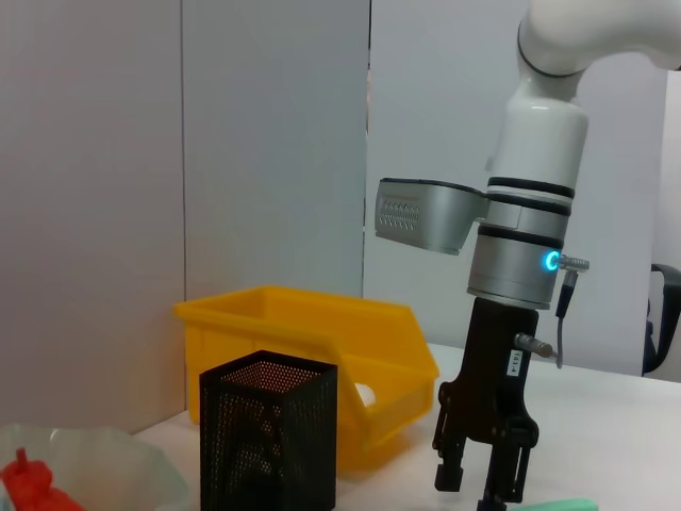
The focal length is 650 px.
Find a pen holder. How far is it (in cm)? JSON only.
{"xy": [268, 404], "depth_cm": 42.0}
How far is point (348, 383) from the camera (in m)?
0.51
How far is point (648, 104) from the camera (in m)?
0.82
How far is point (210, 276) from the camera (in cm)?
68.3
